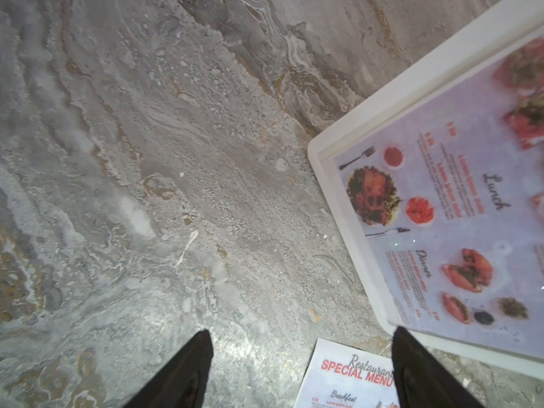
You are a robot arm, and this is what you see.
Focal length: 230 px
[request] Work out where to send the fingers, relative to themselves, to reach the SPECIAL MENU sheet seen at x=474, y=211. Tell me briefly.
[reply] Should be 0.094 meters to the right, 0.031 meters up and 0.048 meters forward.
